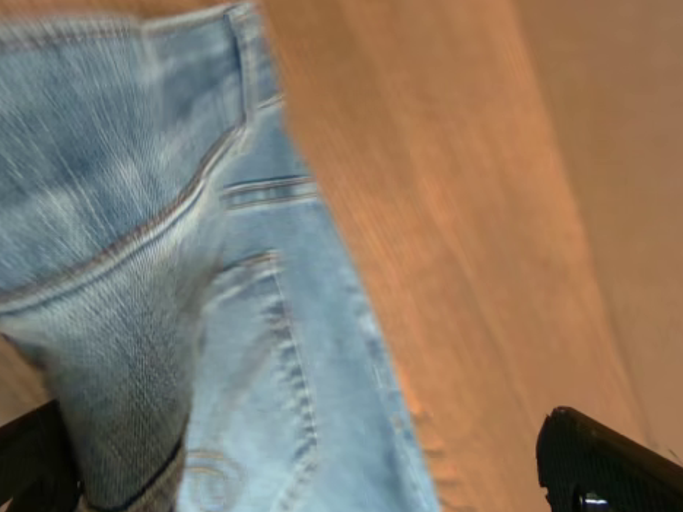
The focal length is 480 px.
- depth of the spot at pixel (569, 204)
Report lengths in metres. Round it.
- The camera is 0.43m from the spot at pixel (569, 204).
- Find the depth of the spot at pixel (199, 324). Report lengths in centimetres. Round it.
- Its depth is about 21cm.
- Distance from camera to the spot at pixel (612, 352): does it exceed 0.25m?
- Yep.
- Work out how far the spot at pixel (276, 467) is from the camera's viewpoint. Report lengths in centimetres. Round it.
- Maybe 24cm.
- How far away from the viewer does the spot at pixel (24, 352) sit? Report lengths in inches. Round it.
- Depth: 7in.
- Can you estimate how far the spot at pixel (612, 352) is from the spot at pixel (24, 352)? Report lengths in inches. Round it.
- Around 20in, point to point.
